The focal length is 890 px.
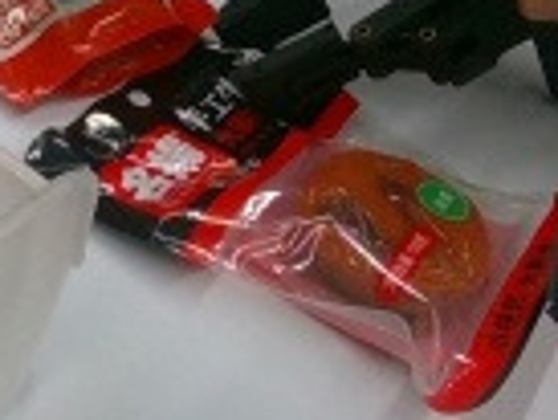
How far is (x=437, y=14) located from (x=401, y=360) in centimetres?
10.8

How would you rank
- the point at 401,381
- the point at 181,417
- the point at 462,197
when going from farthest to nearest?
1. the point at 462,197
2. the point at 401,381
3. the point at 181,417

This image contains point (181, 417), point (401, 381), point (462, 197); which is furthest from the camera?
point (462, 197)

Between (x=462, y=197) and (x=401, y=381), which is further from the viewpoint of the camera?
(x=462, y=197)

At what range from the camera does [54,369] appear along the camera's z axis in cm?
22.8

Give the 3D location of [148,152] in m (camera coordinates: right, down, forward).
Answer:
(-0.042, -0.018, 0.280)

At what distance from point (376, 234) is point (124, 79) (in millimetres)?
104

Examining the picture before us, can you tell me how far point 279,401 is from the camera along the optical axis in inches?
9.59

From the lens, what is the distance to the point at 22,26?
0.289m

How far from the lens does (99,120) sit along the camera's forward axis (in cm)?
28.5

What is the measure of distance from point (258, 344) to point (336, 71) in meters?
0.101

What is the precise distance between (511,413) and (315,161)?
0.309ft

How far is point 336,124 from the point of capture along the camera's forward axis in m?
0.318

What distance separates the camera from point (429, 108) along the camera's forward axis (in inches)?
13.90

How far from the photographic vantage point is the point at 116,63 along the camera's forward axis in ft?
0.970

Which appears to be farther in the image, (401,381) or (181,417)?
(401,381)

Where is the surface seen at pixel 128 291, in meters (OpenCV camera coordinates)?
(-0.044, 0.023, 0.251)

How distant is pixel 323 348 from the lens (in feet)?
0.855

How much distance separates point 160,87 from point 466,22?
0.102 m

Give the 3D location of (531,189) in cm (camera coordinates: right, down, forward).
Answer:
(9.0, -0.8, 33.9)

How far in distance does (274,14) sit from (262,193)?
3.23 inches

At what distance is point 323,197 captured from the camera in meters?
0.274
